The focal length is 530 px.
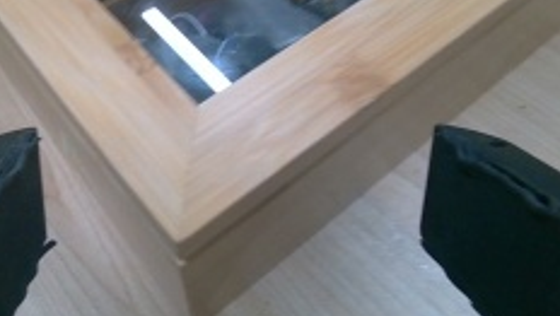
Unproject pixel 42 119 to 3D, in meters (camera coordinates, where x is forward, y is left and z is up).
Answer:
(0.205, 0.099, 0.016)

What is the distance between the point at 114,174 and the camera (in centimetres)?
11.2

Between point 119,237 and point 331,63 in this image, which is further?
point 119,237

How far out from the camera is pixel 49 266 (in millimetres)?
182

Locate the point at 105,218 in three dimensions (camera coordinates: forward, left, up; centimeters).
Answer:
(19.3, 6.6, -2.3)

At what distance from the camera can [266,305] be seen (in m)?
0.189

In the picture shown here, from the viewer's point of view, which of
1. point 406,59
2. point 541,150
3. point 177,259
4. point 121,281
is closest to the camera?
point 177,259

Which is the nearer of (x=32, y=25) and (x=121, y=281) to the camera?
(x=32, y=25)

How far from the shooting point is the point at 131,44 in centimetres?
12.5

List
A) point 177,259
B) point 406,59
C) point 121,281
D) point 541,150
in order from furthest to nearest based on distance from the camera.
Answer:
point 541,150 > point 121,281 > point 406,59 > point 177,259

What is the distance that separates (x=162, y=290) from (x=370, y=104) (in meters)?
0.100

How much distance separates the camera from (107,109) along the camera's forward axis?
116 mm

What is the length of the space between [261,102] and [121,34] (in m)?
0.040

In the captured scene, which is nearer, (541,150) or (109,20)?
(109,20)

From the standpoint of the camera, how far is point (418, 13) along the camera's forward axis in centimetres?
14.4

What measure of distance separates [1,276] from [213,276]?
0.077 meters

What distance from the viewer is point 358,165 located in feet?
0.556

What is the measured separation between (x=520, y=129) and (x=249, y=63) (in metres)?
0.130

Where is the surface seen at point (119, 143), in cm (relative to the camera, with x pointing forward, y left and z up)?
(11.3, 3.6, 0.3)

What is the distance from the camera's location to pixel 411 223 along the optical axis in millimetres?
210

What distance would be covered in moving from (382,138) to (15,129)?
0.488 feet

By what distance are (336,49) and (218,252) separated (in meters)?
0.058

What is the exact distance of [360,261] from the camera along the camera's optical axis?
0.200 m
